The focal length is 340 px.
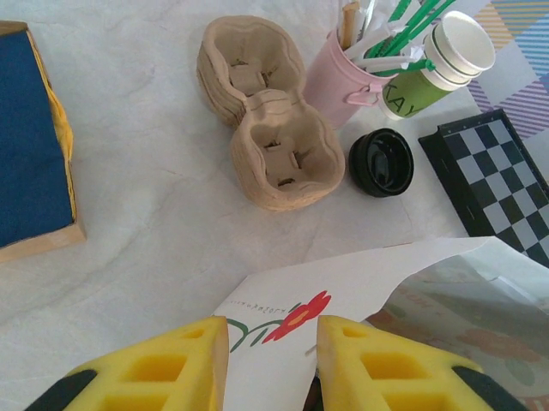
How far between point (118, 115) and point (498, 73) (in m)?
0.70

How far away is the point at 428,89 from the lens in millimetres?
457

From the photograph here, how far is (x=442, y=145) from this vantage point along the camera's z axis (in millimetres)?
507

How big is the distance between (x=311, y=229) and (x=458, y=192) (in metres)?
0.26

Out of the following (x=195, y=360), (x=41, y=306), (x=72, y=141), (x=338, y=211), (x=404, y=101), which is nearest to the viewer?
(x=195, y=360)

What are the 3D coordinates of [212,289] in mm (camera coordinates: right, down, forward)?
(-60, 87, 351)

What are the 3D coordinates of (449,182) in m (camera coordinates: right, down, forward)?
(0.277, -0.037, 0.515)

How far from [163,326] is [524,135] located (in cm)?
72.2

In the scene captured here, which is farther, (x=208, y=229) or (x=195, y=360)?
(x=208, y=229)

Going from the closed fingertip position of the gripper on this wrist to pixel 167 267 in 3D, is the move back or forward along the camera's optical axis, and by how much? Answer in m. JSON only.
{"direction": "forward", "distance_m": 0.249}

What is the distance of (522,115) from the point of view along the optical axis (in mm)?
639

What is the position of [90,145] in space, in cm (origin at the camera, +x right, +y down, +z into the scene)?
(-18.9, -6.4, 35.3)

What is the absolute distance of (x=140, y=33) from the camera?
42.0 centimetres

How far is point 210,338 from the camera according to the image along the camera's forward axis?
75mm

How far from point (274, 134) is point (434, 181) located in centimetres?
30.0

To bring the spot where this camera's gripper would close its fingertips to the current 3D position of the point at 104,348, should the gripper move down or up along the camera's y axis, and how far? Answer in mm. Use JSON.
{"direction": "down", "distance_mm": 92}

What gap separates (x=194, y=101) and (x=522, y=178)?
1.729 ft

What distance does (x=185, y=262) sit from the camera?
0.35m

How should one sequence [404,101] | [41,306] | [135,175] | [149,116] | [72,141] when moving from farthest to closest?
[404,101], [149,116], [135,175], [72,141], [41,306]

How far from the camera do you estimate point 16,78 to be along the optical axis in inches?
12.13

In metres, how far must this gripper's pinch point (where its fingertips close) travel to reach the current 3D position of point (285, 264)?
0.30

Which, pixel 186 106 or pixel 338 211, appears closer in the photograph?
pixel 186 106

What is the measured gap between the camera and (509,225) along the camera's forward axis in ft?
1.61

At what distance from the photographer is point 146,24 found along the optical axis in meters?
0.43

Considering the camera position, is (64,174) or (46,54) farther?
(46,54)

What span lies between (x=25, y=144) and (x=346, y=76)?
1.093ft

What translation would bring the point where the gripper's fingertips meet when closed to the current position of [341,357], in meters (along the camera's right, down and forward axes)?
(0.014, -0.005, -0.026)
